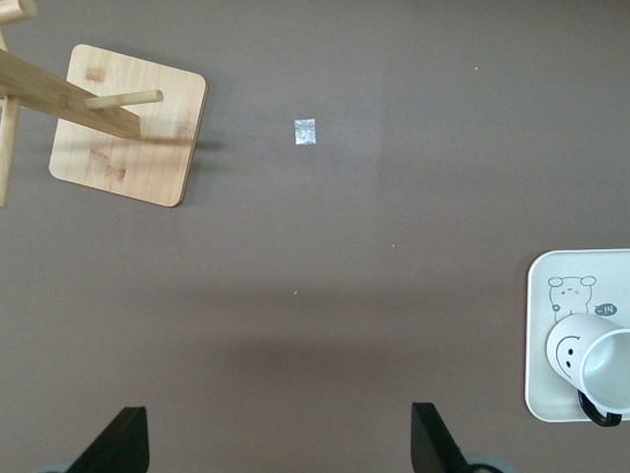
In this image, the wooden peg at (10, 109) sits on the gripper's left.
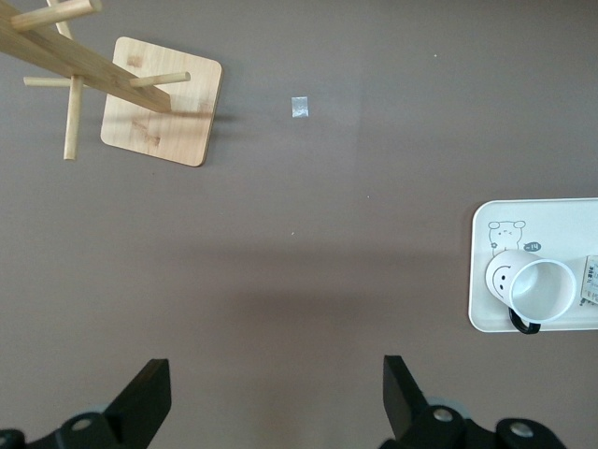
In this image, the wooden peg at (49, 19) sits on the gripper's left.
